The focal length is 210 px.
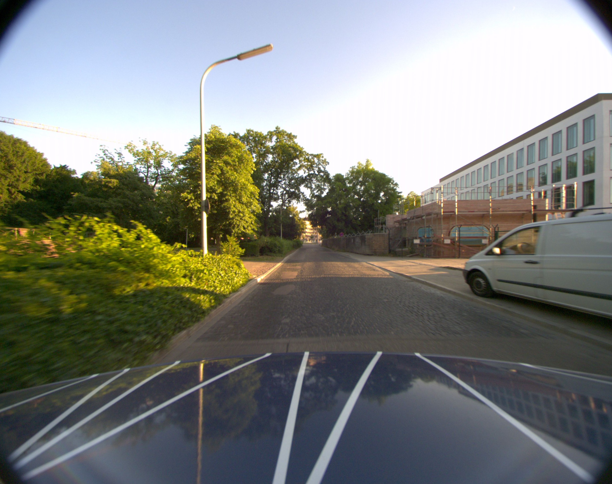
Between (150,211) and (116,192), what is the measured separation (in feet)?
18.8

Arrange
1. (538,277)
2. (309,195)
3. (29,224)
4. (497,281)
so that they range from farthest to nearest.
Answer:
(309,195) > (29,224) > (497,281) > (538,277)

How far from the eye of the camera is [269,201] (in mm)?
34384

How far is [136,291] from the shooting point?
4.07m

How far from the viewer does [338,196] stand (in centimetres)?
4282

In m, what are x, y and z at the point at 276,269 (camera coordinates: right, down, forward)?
(-1.93, 1.56, 13.63)

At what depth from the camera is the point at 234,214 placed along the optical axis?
18073 mm

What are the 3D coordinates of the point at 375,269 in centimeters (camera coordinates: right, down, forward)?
(404, 148, 1266)

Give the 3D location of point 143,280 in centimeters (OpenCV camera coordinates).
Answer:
(-350, 77, 460)

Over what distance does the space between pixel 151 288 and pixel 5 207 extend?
115ft

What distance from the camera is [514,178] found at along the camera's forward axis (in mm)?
35870

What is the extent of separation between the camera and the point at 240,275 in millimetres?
7998

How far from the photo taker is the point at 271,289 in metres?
7.88

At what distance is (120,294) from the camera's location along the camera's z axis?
3.68 meters

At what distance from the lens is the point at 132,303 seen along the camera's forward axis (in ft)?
12.3

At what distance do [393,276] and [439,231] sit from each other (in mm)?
10275

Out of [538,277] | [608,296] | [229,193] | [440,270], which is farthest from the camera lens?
[229,193]

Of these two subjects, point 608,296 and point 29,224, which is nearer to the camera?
point 608,296

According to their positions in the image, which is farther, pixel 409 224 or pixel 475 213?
pixel 409 224

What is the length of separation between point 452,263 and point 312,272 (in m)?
9.73

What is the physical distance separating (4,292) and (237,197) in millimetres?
16267

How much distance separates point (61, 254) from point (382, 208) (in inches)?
1646

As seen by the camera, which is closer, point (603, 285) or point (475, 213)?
point (603, 285)
